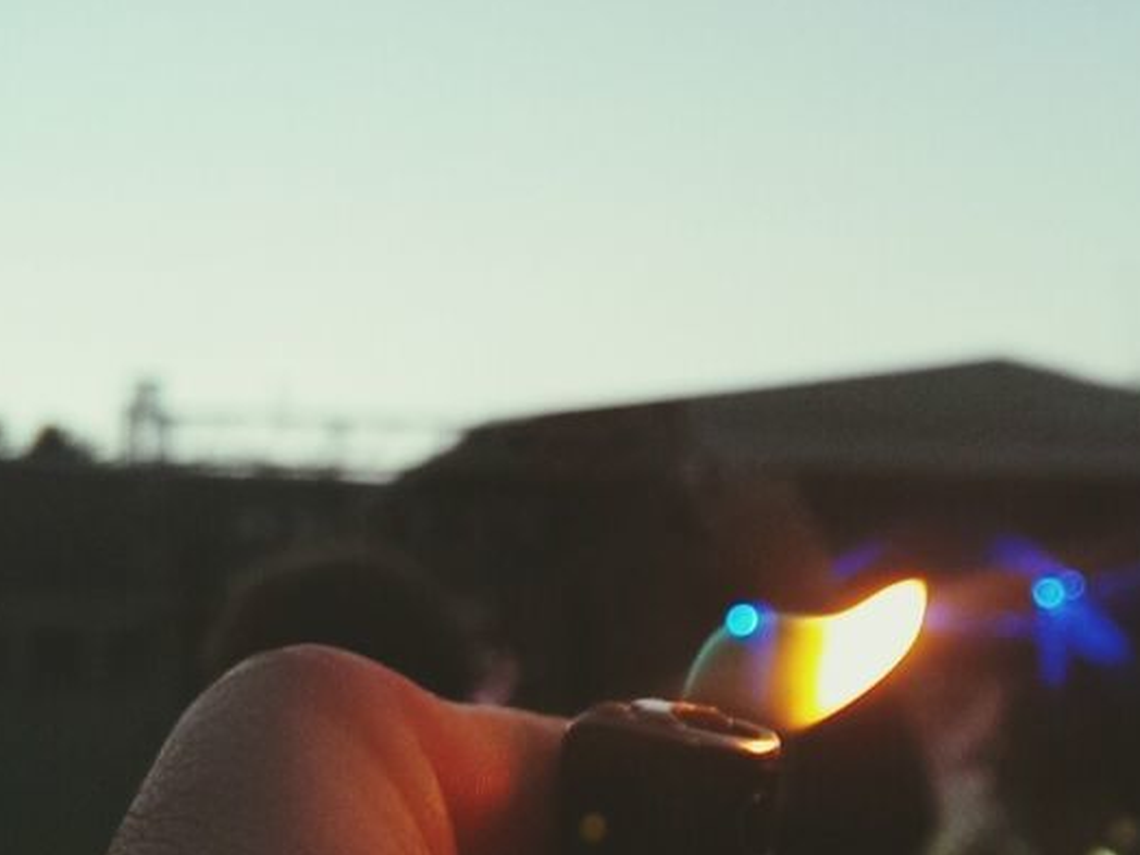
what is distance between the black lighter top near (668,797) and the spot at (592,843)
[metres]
0.008
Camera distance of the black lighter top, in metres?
0.205
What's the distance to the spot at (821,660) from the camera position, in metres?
0.239
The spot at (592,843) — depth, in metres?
0.207
